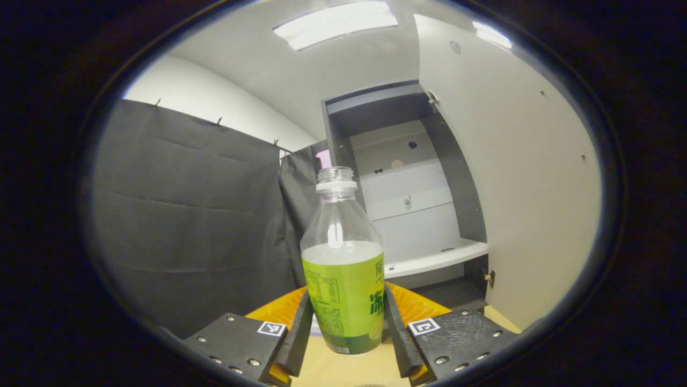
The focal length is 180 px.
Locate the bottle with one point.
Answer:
[343,279]

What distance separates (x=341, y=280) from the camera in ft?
0.342

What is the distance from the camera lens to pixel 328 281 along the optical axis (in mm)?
106

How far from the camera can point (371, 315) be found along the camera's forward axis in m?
0.103

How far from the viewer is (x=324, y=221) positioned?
0.124m

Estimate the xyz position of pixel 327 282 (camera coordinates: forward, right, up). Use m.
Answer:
(0.106, -0.011, -0.068)

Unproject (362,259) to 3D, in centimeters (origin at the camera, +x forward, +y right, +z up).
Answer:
(10.8, 1.3, -4.8)

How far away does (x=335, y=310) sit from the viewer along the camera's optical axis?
103 millimetres

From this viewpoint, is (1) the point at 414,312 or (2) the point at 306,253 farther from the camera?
(2) the point at 306,253

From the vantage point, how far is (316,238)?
0.394ft

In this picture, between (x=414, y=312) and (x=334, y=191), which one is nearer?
(x=414, y=312)

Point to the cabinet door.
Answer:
[515,177]

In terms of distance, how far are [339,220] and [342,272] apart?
0.138 ft

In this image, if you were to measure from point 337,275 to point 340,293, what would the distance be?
17 millimetres

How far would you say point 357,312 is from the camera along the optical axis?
3.96 inches

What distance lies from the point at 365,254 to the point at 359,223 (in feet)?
0.088

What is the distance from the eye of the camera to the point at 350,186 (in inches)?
5.14

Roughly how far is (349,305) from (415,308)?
0.048 metres
